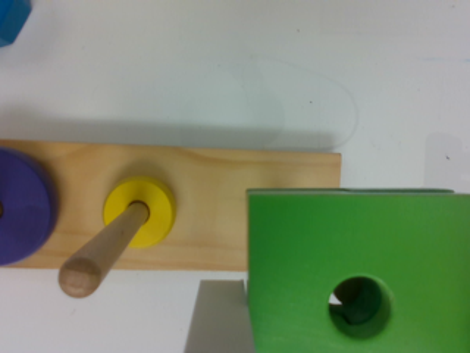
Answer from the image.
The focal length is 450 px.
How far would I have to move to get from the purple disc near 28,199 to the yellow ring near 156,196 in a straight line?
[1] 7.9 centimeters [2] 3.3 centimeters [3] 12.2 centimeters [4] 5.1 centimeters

1

